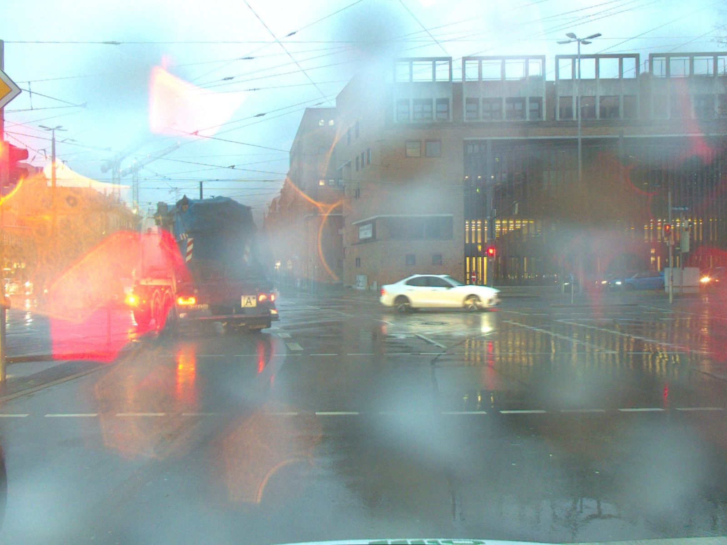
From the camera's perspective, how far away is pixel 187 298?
58.2 ft

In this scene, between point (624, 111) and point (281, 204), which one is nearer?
point (281, 204)

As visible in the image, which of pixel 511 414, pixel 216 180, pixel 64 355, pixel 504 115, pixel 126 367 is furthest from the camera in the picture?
pixel 504 115

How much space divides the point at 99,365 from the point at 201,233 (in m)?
6.84

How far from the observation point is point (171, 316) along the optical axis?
18.8 meters

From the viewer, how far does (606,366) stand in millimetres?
40940

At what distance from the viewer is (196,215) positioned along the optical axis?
18595 mm

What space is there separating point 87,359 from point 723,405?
1025 cm

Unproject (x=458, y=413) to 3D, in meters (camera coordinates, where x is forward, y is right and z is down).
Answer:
(8.15, 1.06, 1.49)

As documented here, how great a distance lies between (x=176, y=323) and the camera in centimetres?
1843

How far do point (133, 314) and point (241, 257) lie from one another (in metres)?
3.05

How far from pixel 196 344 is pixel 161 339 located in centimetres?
109

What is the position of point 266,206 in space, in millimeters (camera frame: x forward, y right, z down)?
(19241, -2523, -1630)

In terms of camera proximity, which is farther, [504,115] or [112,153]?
[504,115]

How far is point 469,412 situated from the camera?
8.03 m

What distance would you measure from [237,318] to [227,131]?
450 centimetres

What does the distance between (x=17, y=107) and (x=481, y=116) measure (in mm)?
59013

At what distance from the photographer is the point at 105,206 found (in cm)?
1096

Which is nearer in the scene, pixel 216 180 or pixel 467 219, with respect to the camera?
pixel 216 180

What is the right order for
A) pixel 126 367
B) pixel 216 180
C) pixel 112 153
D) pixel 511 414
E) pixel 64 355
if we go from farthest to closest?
pixel 216 180 → pixel 64 355 → pixel 126 367 → pixel 112 153 → pixel 511 414

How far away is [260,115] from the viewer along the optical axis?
21.1 meters

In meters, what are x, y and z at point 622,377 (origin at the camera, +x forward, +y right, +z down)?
(40.79, 14.53, 5.62)

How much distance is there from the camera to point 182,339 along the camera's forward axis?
1788 centimetres
